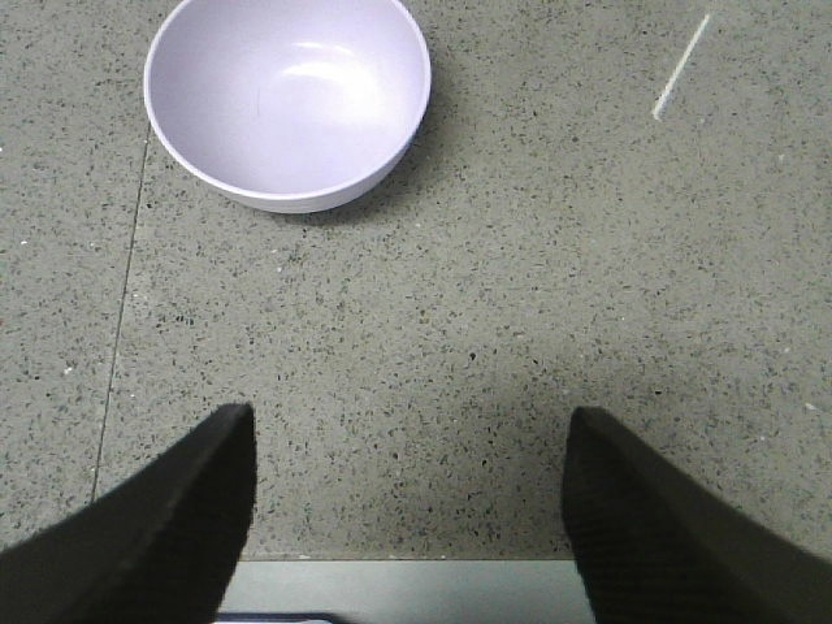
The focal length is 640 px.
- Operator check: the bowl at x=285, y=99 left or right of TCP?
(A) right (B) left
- B
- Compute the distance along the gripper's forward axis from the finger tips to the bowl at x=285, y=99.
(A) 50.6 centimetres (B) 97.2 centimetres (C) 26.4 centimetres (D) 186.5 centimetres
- C
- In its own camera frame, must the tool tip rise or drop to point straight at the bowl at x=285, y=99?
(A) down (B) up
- B
